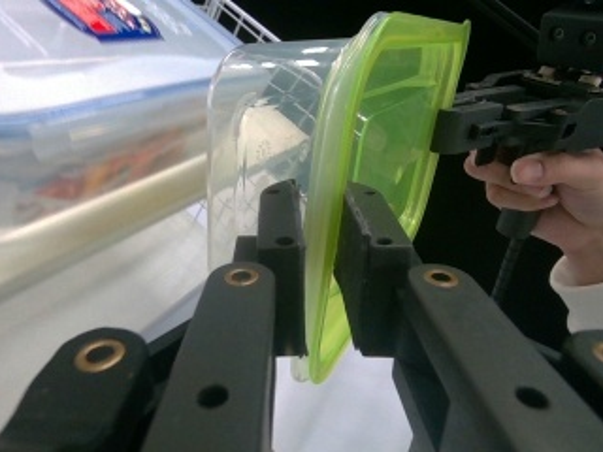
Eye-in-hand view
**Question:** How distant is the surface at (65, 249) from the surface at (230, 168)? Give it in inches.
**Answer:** 3.4 inches

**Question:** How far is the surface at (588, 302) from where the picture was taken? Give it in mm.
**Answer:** 320 millimetres

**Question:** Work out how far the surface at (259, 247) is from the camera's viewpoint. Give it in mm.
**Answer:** 83 millimetres

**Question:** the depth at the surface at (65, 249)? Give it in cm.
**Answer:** 18.1 centimetres

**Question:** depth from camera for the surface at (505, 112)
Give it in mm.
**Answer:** 224 millimetres

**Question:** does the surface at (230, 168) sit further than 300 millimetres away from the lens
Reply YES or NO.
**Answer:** NO

